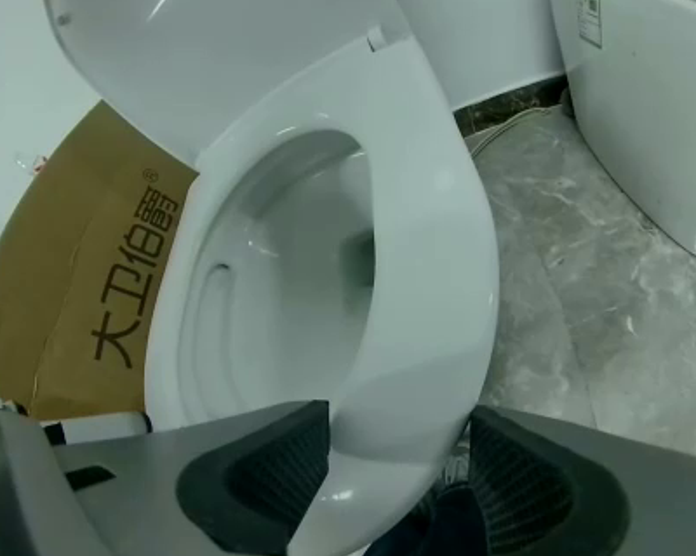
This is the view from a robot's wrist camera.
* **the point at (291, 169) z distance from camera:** 33.9 centimeters
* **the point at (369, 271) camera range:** 45.2 centimeters
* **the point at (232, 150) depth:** 30.5 centimeters
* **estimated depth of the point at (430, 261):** 11.9 centimeters
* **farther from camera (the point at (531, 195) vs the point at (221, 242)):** The point at (531, 195)
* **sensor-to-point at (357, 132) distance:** 18.2 centimeters
